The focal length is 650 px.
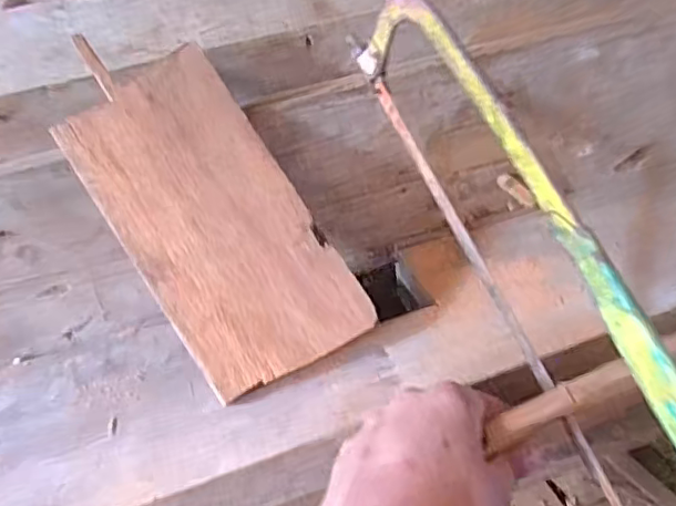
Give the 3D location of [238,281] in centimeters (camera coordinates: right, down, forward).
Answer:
(-6.1, 1.8, 39.8)

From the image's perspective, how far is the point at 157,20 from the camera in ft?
1.784

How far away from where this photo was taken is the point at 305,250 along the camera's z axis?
407 mm

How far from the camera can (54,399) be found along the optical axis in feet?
1.326

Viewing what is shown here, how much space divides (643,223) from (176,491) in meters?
0.372

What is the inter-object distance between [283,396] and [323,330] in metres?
0.046

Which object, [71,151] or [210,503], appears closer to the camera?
[210,503]

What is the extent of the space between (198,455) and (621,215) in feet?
1.141

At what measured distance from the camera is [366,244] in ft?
1.593

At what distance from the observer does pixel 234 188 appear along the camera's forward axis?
16.20 inches

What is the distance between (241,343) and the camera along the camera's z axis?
388 mm

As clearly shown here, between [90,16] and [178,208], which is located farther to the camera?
[90,16]

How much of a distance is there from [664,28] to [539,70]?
11.9 cm

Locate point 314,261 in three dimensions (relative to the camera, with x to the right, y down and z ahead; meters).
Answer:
(-0.015, 0.006, 0.406)

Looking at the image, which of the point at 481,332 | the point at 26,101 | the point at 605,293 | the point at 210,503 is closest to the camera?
the point at 605,293

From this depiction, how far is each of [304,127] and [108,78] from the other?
0.428ft

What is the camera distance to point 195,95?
42.2cm

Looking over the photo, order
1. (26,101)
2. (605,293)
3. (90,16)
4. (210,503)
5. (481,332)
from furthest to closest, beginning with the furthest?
(90,16) > (26,101) > (481,332) > (210,503) > (605,293)

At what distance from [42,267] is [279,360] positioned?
0.566ft

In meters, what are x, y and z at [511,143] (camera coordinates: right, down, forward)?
(0.084, -0.053, 0.312)

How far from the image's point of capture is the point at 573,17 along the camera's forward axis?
0.517 meters

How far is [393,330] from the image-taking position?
0.419 meters
